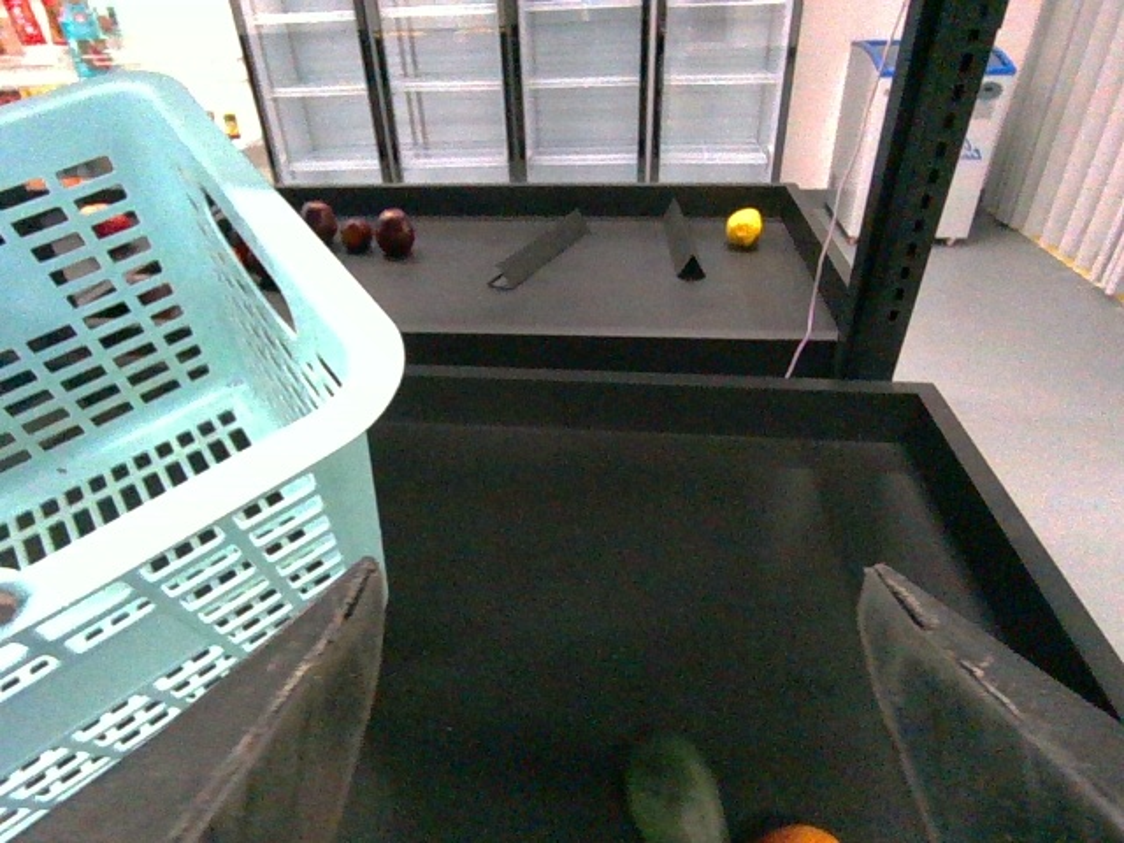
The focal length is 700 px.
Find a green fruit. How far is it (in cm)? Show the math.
Pixel: (675, 789)
Edges: (625, 795), (718, 786)
Size in pixels = √((718 − 625)² + (795 − 786)²) = 93 px
Physical size ≈ 6.0 cm
Distance = focal length × physical size / size in pixels = 700 × 6.0 / 93 = 45.2 cm
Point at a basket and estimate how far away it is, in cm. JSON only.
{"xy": [174, 404], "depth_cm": 43.0}
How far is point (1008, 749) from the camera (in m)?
0.070
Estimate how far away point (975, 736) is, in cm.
7.5
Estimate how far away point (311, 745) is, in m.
0.076
